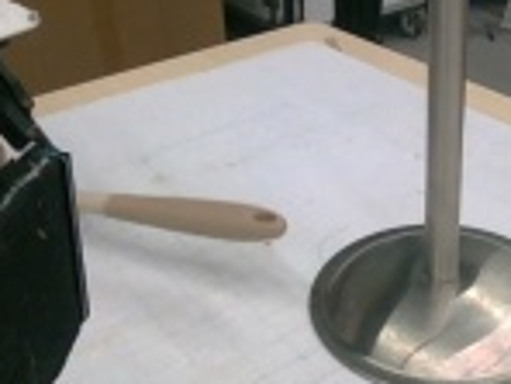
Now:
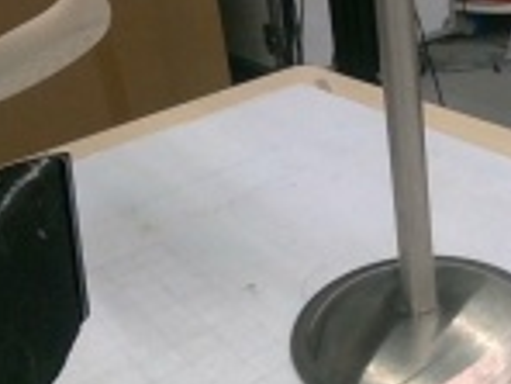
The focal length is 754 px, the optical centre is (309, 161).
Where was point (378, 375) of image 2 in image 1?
[393, 340]
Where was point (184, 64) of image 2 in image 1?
[180, 9]
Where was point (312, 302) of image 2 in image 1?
[330, 264]
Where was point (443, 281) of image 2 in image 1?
[462, 252]
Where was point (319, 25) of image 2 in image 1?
out of view
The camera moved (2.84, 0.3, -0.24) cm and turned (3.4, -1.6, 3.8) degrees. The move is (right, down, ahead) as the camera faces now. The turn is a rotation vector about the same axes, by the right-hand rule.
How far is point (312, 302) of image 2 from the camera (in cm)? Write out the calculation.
In image 1: (330, 264)
Lens distortion: small
Corrected for the turn = (330, 264) rotated by (-3.4, 1.6, -3.8) degrees = (360, 308)
Shift in x = 360 − 312 = 48 px
Pixels from centre = 360 − 309 = 51 px
Depth = (focal length × move right − pixels from centre × move ahead) ÷ shift = (754 × 2.84 − 51 × (-0.24)) ÷ 48 = (2141.36 − (-12.24)) ÷ 48 = 2153.6 ÷ 48 = 44.9 cm
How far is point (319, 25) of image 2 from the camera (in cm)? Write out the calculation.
In image 1: out of view, so can't triangulate
Depth by eye ≈ 189.2 cm
